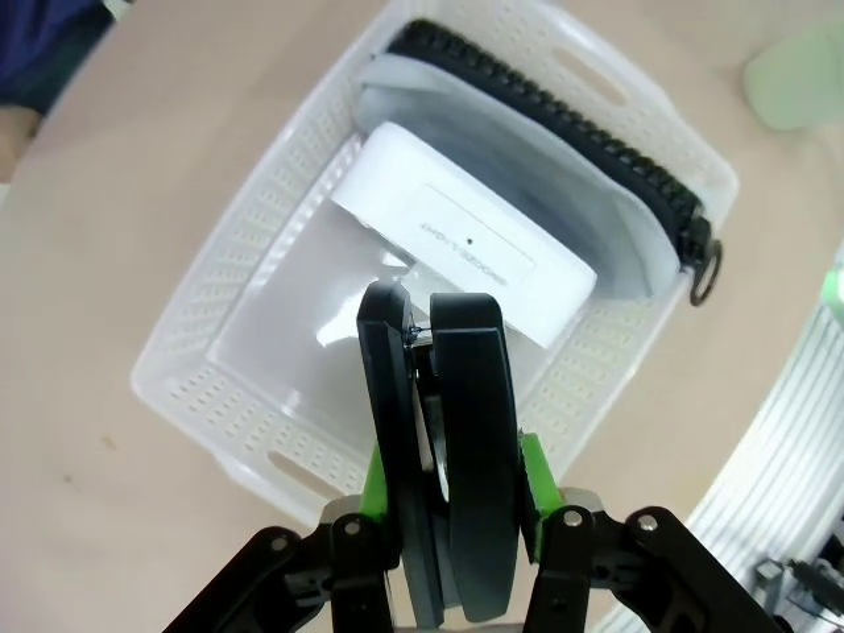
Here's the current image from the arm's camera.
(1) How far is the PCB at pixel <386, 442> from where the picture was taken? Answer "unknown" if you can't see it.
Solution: unknown
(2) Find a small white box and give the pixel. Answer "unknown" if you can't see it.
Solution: <464, 251>
